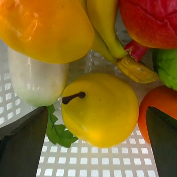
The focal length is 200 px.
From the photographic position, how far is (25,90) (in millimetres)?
181

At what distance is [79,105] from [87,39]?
0.211ft

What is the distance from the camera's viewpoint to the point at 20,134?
0.101m

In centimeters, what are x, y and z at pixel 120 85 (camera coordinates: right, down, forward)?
(3.0, -0.3, 18.5)

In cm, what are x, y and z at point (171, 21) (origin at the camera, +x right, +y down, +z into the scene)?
(4.9, -4.0, 11.4)

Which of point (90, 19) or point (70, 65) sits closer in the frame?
point (90, 19)

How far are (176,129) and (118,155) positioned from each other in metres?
0.113

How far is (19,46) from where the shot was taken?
12.3cm

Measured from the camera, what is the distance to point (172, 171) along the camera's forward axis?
0.096 metres

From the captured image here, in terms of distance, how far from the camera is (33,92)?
182mm

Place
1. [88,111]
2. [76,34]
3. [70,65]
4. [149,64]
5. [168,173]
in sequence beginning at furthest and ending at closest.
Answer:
[70,65], [149,64], [88,111], [76,34], [168,173]

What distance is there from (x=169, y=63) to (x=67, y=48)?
8.8 cm

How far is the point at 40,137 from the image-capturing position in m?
0.132

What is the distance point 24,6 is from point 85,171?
144 millimetres

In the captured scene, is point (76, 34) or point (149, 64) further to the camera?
point (149, 64)

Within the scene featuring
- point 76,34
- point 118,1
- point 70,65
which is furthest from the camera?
point 70,65

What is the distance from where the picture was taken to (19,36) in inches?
4.64

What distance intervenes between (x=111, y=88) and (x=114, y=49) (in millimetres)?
35

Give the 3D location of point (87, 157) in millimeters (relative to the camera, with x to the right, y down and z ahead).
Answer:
(-1, 68, 194)

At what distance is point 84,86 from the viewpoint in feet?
0.581

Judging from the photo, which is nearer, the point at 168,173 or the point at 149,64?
the point at 168,173

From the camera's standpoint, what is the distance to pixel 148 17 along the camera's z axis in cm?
11.8

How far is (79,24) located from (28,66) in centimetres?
6.8
